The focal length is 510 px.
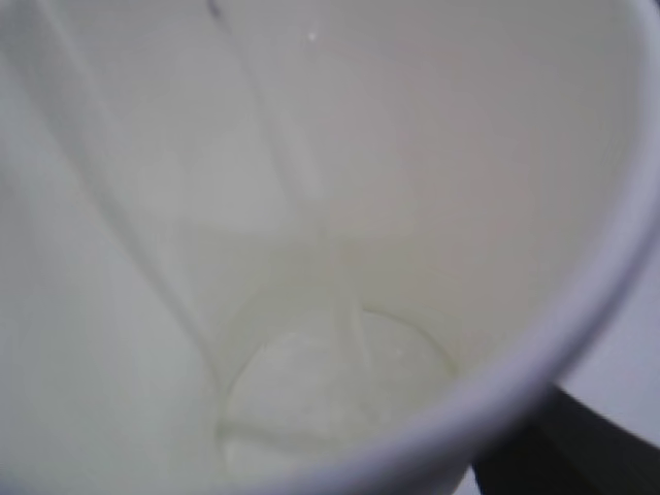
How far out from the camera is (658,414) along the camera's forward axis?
0.260 meters

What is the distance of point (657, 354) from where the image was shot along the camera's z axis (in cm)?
27.9

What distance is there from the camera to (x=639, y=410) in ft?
0.864
